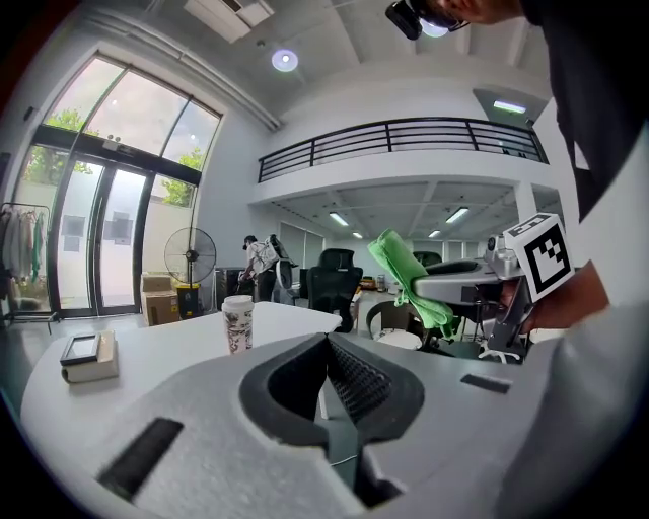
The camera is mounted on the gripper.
distance the spot at pixel (429, 269) to the cup at (237, 323) (feet): 1.5
the cup at (237, 323) or the spot at pixel (253, 232) in front: cup at (237, 323)
depth of the spot at pixel (264, 142) (feet): 11.6
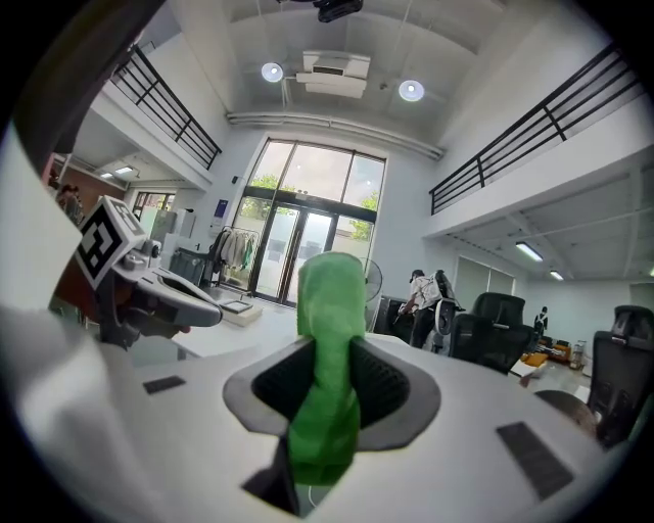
distance the spot at pixel (209, 202) to the spot at pixel (202, 351) (feet): 14.5
the spot at pixel (316, 164) or the spot at pixel (202, 351) in front: spot at pixel (202, 351)
depth of the spot at pixel (381, 245) (feet): 11.1
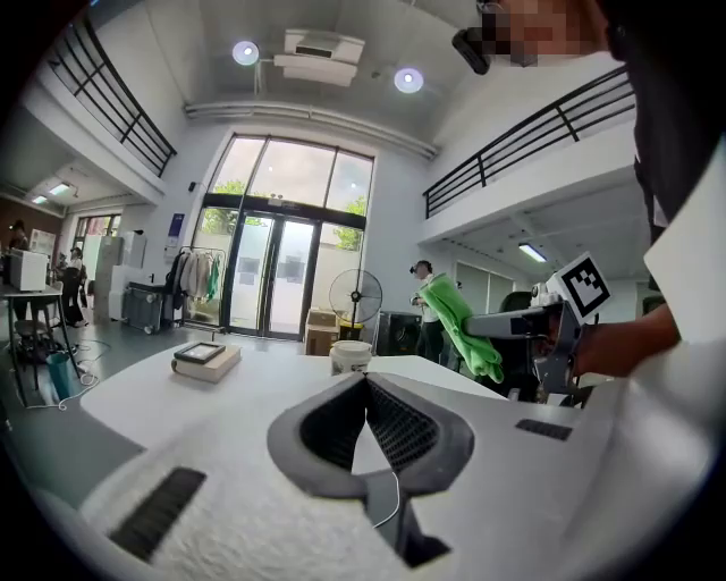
distance the cup at (351, 356) to the cloth at (459, 327) (feet): 0.7
the cloth at (459, 327) or the cup at (351, 356) in front: cloth
depth of the spot at pixel (404, 152) (feet): 11.8
